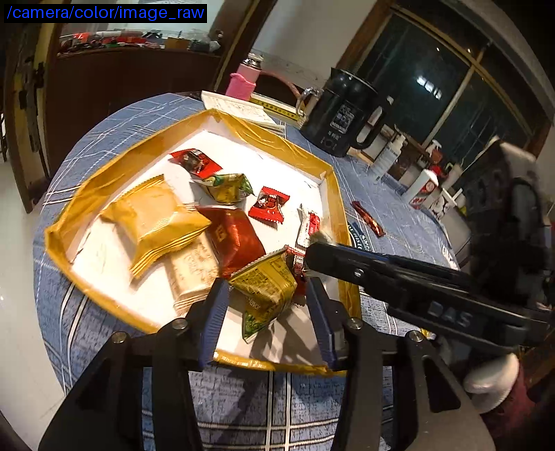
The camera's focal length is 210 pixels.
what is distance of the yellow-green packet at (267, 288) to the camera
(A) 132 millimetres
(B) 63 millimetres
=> A
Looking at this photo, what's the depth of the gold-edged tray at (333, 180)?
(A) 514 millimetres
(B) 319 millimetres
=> B
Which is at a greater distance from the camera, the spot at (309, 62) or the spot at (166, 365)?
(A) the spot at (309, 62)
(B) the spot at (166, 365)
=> A
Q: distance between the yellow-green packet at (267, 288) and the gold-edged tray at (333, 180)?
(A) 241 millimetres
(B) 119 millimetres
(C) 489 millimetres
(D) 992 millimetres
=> A
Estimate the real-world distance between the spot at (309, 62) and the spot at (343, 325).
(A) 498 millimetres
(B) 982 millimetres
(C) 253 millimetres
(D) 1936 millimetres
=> D
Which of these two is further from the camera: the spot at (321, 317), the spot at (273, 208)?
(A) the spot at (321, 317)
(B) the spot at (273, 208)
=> B
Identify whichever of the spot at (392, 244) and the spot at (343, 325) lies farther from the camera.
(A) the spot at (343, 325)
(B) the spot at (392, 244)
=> B
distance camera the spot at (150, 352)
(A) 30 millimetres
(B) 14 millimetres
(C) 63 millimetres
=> C
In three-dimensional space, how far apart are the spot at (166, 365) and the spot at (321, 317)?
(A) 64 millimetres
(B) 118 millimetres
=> A
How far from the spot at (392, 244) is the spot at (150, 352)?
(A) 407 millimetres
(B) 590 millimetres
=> A
